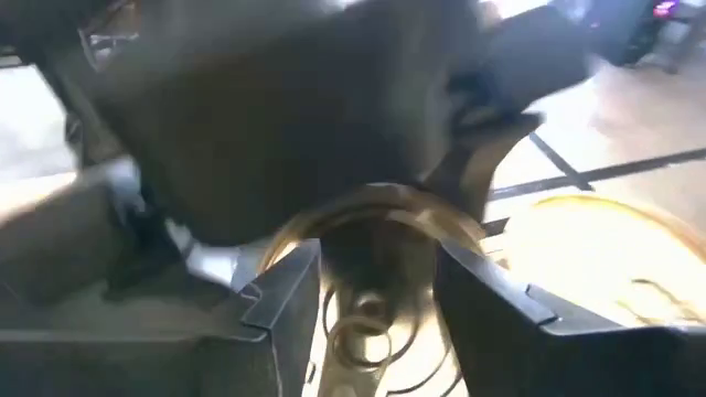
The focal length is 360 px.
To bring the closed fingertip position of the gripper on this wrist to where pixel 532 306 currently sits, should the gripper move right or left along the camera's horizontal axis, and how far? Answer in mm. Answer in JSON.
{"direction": "right", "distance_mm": 23}

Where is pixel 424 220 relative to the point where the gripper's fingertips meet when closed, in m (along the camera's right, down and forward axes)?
(0.014, -0.011, 0.010)

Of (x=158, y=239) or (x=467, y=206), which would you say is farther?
(x=467, y=206)

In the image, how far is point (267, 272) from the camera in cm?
8.0

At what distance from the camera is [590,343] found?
48mm

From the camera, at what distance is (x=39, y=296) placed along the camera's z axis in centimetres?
9.6

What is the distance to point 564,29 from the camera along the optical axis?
0.333 ft

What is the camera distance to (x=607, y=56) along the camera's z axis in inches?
107.83

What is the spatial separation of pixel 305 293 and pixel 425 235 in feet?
0.179

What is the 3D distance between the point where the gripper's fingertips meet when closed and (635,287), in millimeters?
111

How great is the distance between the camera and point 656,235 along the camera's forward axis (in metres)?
0.158

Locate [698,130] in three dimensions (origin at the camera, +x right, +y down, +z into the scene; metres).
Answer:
(1.992, -0.383, 2.035)

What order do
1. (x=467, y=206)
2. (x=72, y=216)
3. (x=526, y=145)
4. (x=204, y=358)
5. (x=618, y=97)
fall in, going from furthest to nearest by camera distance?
(x=618, y=97) > (x=526, y=145) > (x=467, y=206) > (x=72, y=216) > (x=204, y=358)

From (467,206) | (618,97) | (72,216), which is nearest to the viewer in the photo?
(72,216)

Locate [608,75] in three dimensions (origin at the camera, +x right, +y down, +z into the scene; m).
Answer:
(1.857, -0.881, 2.559)

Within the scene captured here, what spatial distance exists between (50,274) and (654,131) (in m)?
2.706

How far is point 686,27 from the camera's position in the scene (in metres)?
2.518

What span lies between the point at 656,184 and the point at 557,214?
82.15 inches

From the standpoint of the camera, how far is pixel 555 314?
0.063 m

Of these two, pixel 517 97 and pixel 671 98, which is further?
pixel 671 98

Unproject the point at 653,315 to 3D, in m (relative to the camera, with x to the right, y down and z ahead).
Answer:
(0.115, 0.045, 0.135)

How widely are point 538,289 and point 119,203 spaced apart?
106mm

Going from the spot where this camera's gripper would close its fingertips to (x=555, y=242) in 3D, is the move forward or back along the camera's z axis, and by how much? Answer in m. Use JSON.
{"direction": "forward", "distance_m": 0.049}

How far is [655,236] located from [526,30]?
0.399ft

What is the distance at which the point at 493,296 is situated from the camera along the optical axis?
7.2 cm

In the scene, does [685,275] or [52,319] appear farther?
[685,275]

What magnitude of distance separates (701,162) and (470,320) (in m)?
2.502
